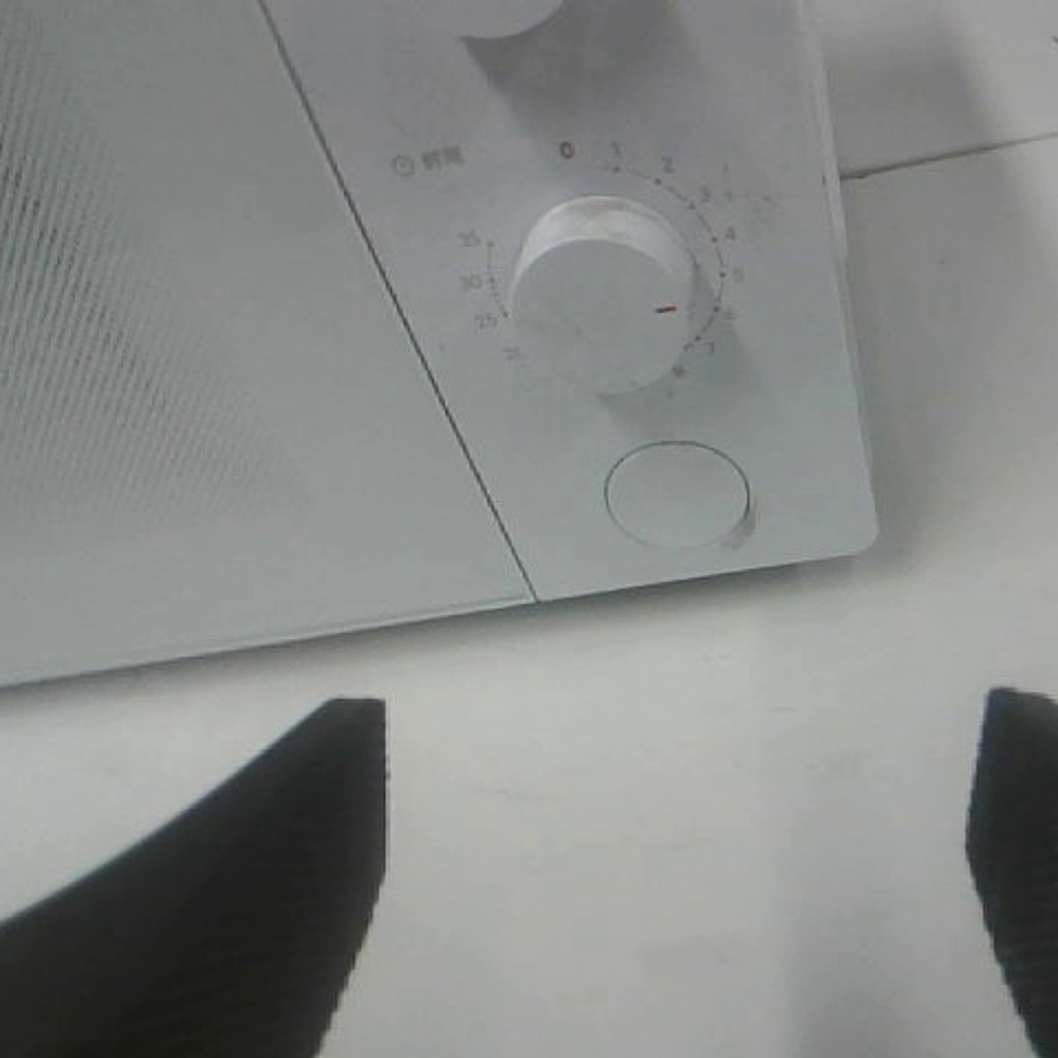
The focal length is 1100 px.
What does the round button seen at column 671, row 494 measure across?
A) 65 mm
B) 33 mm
B)
